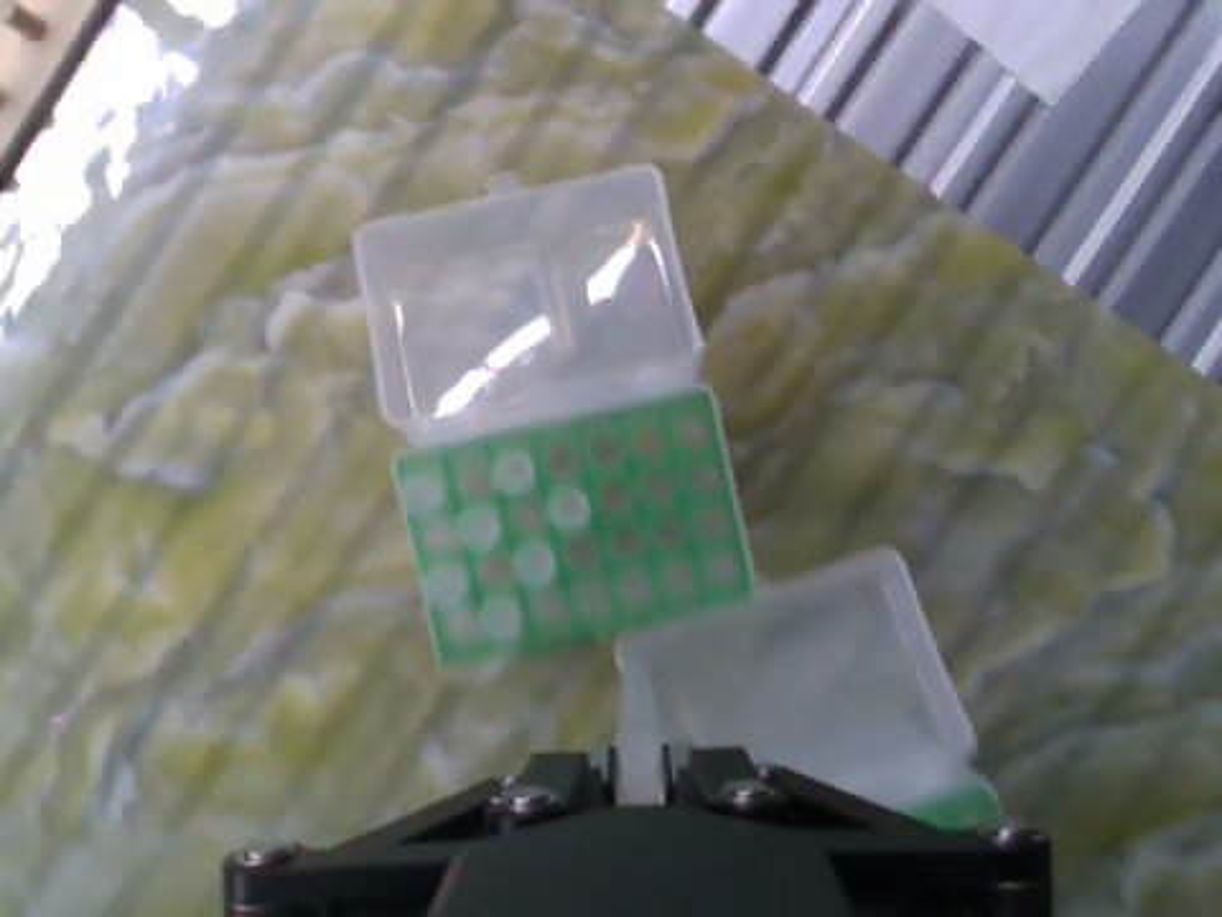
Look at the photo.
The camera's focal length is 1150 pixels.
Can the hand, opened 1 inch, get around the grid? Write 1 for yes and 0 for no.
0

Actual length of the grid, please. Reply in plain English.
Approximately 4.7 inches.

